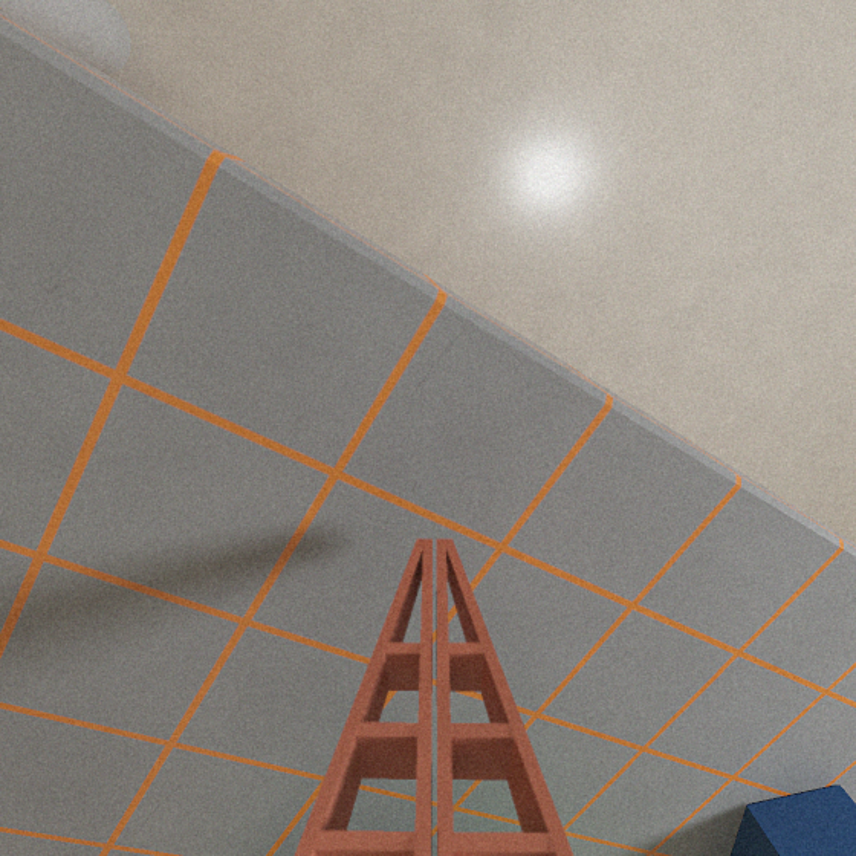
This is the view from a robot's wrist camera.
Prompt: How far to the left or right of where the gripper is pointing is point (792, 743), in inches? Round it. Just the number. Positive means right.
Response: 5

Prompt: How far to the left or right of where the gripper is pointing is point (699, 485), in inches? Round it. Just the number. Count right as positive.
Response: 3

Prompt: How far to the left or right of where the gripper is pointing is point (306, 283), in inches? Round it. Just the number. Use signs: + is right.
Response: -1

Prompt: How much farther forward along the gripper's axis is point (699, 485) than the fingertips, in inches? Round it. Just the number.
Response: 1

